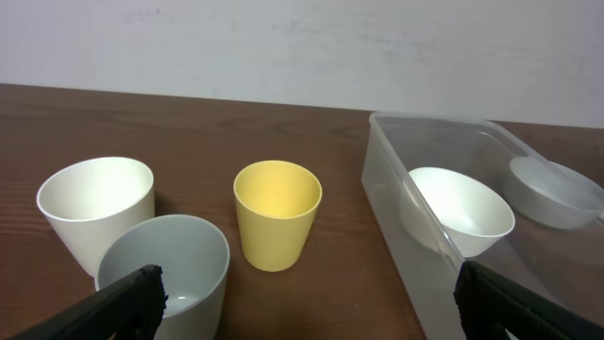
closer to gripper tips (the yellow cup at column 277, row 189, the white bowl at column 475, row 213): the yellow cup
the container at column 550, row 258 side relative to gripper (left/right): right
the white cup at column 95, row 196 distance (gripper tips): 0.25 m
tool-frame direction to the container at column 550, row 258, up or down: down
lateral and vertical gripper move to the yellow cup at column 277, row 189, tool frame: 0.03 m left, 0.08 m down
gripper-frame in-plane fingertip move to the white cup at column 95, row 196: 0.18 m left, 0.07 m down
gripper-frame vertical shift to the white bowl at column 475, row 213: 0.13 m down
